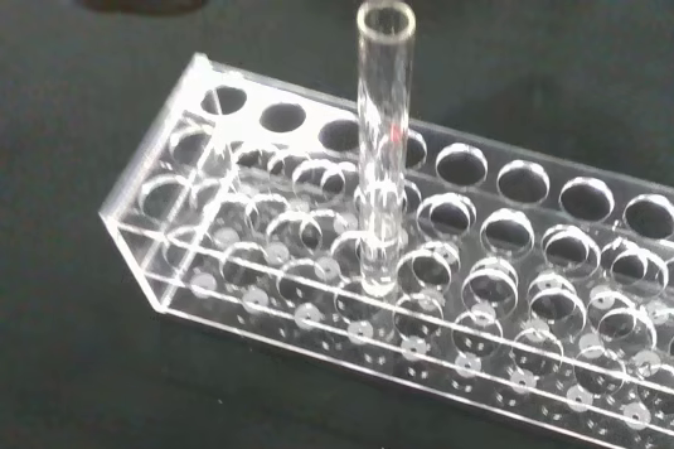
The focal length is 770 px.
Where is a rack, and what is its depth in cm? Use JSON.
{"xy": [452, 315], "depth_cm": 27.9}
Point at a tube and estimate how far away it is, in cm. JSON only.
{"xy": [382, 150], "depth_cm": 24.5}
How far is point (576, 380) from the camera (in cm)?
32.0
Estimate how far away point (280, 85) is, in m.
0.303
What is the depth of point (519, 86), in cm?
39.8
